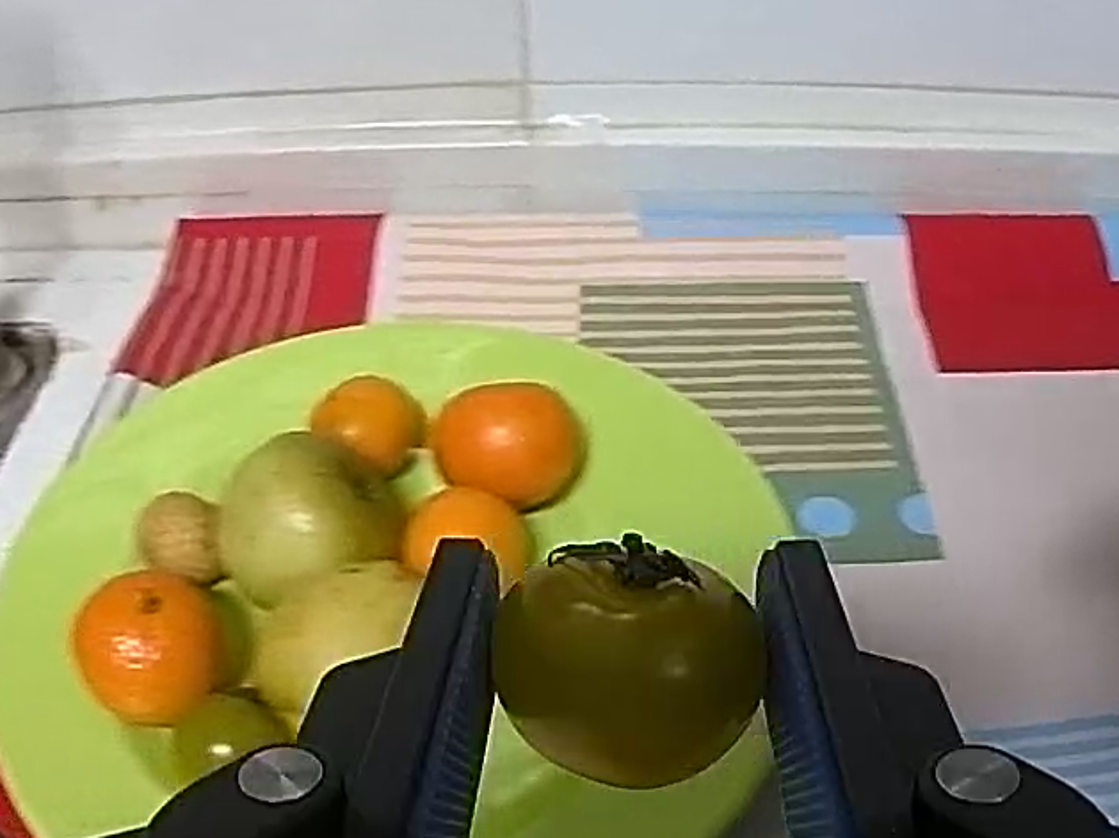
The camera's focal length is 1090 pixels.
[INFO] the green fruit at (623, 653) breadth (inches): 1.1
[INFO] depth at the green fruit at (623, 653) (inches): 4.2
